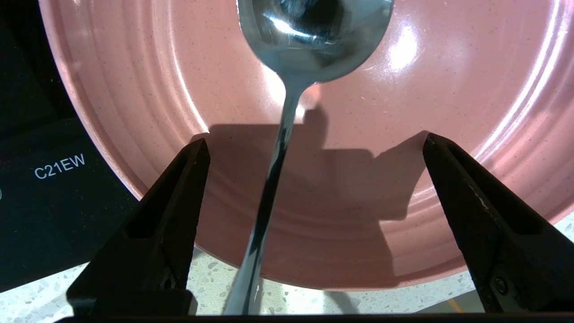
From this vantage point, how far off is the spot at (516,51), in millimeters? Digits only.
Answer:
111
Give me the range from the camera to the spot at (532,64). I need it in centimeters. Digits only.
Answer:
11.3
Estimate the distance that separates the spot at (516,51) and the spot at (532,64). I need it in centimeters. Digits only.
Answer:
0.9
